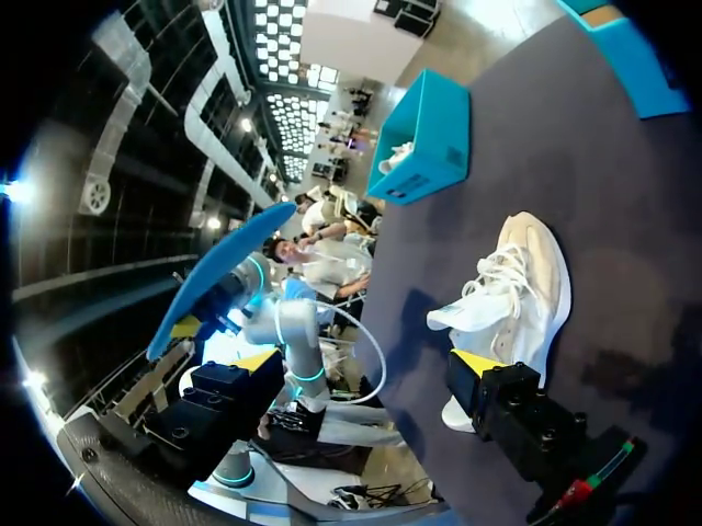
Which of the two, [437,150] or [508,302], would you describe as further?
[437,150]

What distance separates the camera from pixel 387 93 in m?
4.805

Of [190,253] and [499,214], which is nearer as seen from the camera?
[499,214]

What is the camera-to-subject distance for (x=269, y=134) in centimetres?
684.6

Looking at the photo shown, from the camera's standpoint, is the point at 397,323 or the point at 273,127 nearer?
the point at 397,323

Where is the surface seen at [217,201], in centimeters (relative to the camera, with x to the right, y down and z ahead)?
(-477.0, -219.3, 607.1)

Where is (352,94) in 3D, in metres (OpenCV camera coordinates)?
(-0.412, -5.243, 5.476)

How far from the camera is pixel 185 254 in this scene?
17.786ft

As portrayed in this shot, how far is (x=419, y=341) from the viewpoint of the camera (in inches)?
20.78

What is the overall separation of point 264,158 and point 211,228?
3242 mm

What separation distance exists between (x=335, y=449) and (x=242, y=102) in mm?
8831

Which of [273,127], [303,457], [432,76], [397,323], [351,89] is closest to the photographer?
[432,76]

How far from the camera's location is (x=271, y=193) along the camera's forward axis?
759.2 cm

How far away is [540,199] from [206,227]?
26.002 ft

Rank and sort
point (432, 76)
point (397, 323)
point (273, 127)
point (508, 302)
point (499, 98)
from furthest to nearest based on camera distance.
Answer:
point (273, 127) > point (397, 323) > point (432, 76) > point (499, 98) > point (508, 302)

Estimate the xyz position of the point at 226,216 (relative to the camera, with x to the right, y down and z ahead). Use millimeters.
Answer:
(-4774, -1809, 6704)

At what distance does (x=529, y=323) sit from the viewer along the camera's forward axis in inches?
7.69

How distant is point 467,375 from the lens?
0.087m

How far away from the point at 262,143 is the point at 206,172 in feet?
8.736

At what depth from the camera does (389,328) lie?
71.5cm

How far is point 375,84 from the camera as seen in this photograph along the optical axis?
16.569 ft

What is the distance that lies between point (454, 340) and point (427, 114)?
459mm

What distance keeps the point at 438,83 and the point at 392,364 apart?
2.589ft
